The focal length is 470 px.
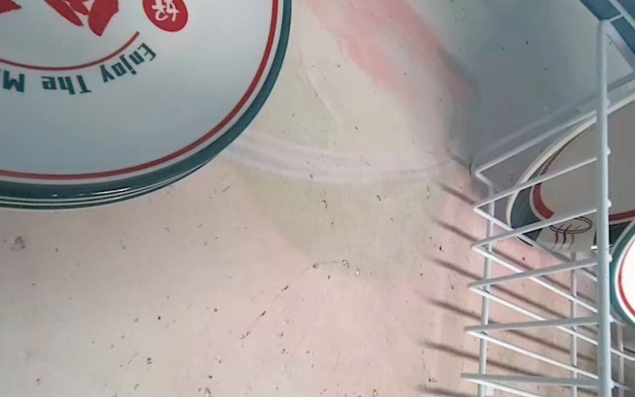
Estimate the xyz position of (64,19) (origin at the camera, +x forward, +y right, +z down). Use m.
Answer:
(0.186, -0.095, -0.062)

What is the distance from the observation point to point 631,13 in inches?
23.66

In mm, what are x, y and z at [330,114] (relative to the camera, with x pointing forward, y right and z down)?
(284, 8, -45)

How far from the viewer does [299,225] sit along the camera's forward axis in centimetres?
25.6

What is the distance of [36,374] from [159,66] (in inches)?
4.76

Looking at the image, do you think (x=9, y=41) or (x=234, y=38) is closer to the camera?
(x=9, y=41)

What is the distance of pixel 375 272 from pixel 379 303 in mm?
17

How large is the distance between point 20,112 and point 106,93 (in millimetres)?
30

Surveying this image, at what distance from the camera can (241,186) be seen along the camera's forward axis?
0.789ft

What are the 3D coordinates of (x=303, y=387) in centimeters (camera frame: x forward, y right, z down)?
(23.8, -0.6, 9.1)

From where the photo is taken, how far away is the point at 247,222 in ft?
0.783

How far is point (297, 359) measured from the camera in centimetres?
24.0

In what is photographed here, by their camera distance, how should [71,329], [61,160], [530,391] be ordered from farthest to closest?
[530,391] → [71,329] → [61,160]

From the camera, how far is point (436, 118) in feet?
1.124

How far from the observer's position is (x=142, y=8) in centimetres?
20.5

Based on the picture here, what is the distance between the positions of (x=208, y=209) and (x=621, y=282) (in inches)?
8.74

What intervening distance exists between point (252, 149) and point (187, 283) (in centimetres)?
7.3

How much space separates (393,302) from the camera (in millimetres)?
285

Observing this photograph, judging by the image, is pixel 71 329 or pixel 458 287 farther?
pixel 458 287

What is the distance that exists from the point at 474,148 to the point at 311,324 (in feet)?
0.643

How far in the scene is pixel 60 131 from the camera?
6.80 inches

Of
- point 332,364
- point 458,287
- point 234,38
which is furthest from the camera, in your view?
point 458,287

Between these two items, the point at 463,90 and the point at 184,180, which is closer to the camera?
the point at 184,180
